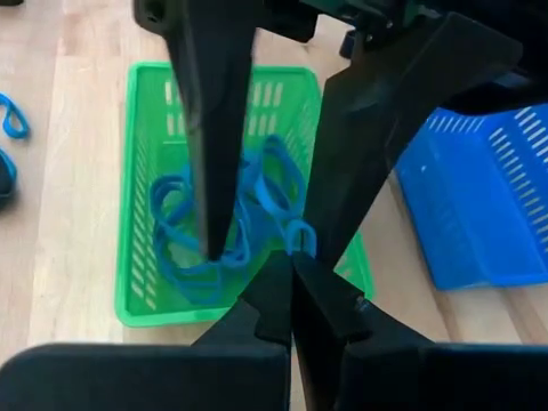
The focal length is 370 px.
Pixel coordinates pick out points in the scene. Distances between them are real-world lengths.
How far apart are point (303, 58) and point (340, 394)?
313 millimetres

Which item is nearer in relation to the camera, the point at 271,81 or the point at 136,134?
the point at 136,134

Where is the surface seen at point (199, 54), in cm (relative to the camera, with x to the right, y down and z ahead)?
(-1.7, -3.5, 8.5)

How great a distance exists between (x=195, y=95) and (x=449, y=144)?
0.877 ft

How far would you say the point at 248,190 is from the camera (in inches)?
8.63

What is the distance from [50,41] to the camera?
284mm

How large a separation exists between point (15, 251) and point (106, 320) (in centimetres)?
6.7

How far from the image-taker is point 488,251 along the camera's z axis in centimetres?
26.0

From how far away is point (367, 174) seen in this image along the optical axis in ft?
0.34

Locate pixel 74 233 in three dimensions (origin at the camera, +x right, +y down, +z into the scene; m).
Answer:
(-0.118, 0.017, 0.213)

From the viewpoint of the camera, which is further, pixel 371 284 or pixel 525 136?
pixel 525 136

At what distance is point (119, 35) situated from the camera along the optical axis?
0.989 ft

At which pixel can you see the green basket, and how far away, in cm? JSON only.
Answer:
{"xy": [133, 194], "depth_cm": 17.4}

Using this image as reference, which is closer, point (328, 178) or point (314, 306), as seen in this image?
point (314, 306)

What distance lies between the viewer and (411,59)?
95 mm

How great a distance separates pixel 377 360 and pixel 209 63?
0.233 ft

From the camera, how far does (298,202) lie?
0.24 metres

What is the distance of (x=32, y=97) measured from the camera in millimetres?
255
